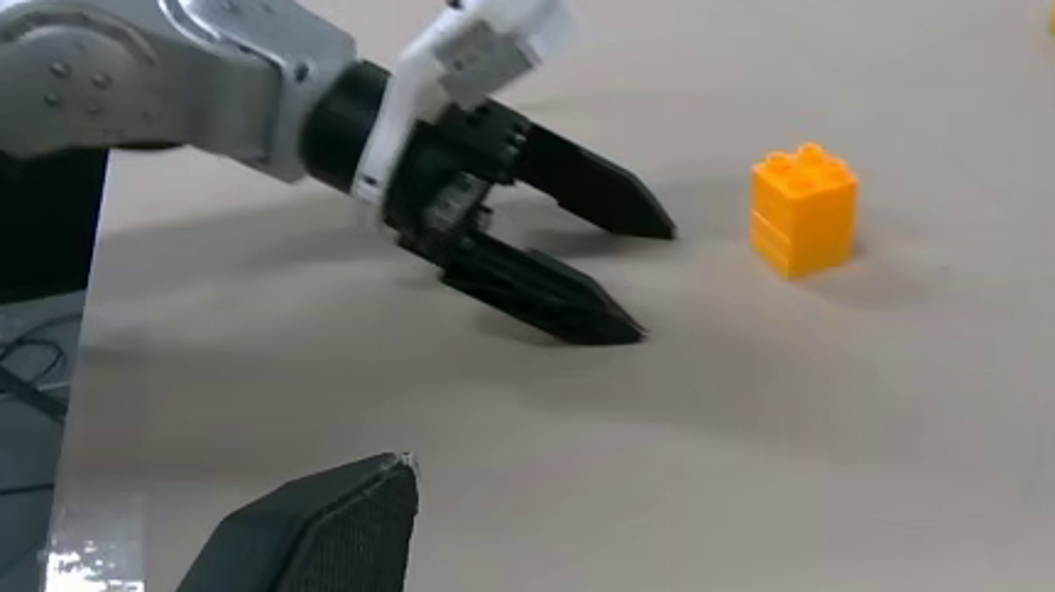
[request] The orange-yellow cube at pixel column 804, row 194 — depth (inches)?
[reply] 13.9
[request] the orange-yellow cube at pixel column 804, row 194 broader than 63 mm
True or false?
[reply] false
